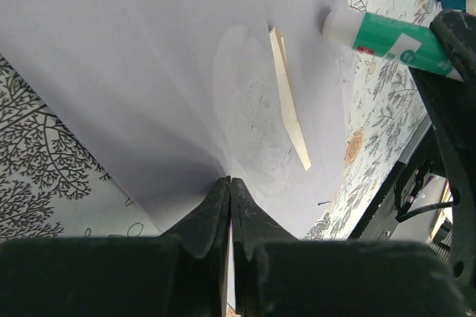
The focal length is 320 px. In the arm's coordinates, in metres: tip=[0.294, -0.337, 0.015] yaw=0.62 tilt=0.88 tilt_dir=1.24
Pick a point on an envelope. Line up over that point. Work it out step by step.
Envelope: at (143, 62)
Spot straight below the gripper: (222, 180)
Offset right in the image ≈ -0.036 m
Offset up in the image ≈ 0.060 m
Image right, in the arm's axes = (cos(yaw), sin(yaw)) = (cos(0.62), sin(0.62)) = (0.814, 0.581)
Image up, in the arm's axes = (-sin(yaw), cos(yaw)) = (-0.581, 0.814)
Move = offset right × image right + offset up × image up = -0.036 × (0.814, 0.581) + 0.060 × (-0.581, 0.814) = (-0.064, 0.028) m
Goal = tip + move = (0.294, -0.337) + (-0.064, 0.028) = (0.230, -0.309) m
Distance to move = √((-0.064)² + 0.028²) = 0.070 m
Lined up already (within 0.02 m)? 0.070 ≥ 0.02, so no
